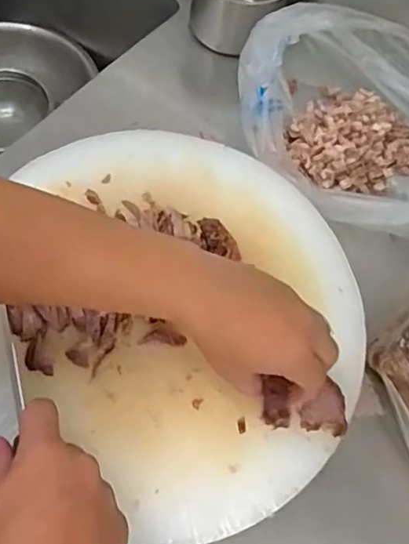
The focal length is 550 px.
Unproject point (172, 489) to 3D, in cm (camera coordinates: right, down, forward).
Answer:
(-2.5, 15.2, 41.4)

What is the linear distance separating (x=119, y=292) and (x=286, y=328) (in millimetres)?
112

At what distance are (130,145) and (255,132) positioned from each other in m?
0.16

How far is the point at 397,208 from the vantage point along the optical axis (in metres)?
0.57

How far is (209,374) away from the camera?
45.4 centimetres

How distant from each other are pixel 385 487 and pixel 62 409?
29.5 cm

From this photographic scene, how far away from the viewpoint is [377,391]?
0.56 metres

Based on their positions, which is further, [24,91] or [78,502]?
[24,91]

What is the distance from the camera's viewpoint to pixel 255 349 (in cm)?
36.9

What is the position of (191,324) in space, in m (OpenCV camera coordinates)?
(-0.009, 0.031, 0.360)

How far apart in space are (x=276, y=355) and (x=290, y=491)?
121mm

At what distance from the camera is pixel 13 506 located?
0.932 feet

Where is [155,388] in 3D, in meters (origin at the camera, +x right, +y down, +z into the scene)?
(-0.040, 0.088, 0.447)

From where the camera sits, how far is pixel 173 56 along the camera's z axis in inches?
29.44

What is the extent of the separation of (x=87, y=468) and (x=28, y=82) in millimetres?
875

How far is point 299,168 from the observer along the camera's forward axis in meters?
0.64

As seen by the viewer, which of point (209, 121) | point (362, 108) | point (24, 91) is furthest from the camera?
point (24, 91)

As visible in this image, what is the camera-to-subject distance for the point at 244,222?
0.52 metres

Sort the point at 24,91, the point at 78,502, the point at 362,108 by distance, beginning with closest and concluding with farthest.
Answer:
the point at 78,502, the point at 362,108, the point at 24,91

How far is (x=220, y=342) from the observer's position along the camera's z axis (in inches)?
14.49

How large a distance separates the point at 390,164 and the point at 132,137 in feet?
1.06

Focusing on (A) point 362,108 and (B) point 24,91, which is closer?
(A) point 362,108

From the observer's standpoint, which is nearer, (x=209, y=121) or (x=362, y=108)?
(x=362, y=108)
